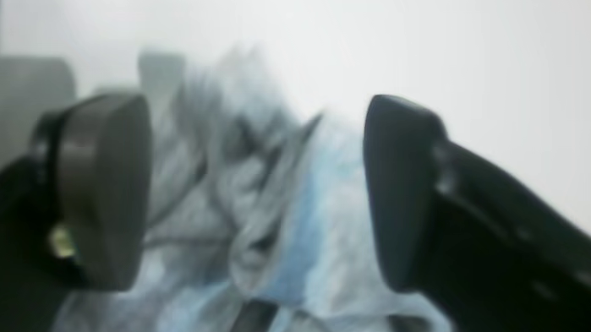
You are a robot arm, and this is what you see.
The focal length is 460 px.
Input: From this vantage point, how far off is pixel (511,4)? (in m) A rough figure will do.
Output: 0.27 m from the camera.
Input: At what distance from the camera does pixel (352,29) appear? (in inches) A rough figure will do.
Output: I'd estimate 9 in.
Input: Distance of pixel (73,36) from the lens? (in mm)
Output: 191 mm, roughly.
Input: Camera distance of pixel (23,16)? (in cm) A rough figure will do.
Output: About 18 cm from the camera.
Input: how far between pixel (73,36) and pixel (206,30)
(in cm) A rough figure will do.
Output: Roughly 6 cm in a straight line.
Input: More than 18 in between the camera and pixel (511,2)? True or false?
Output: false
